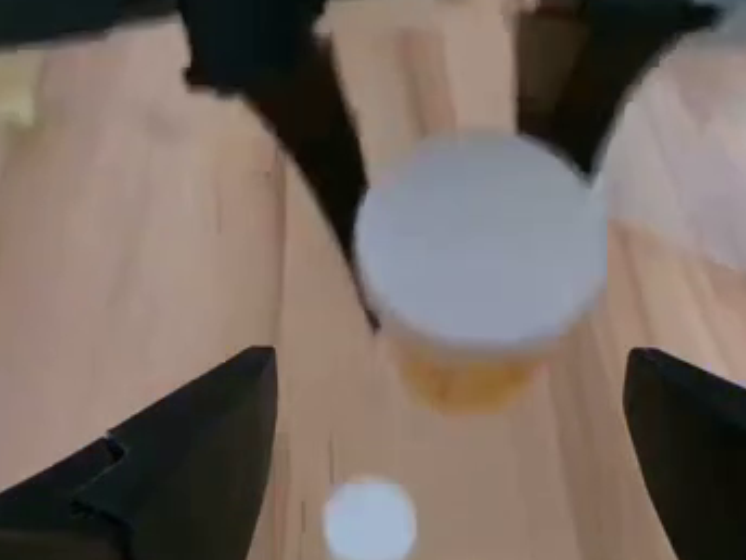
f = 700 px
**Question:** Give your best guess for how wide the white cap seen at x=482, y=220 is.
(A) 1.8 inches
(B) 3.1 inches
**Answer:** (A)

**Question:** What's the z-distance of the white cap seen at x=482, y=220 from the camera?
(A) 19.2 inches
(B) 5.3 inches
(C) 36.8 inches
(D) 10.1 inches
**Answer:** (B)

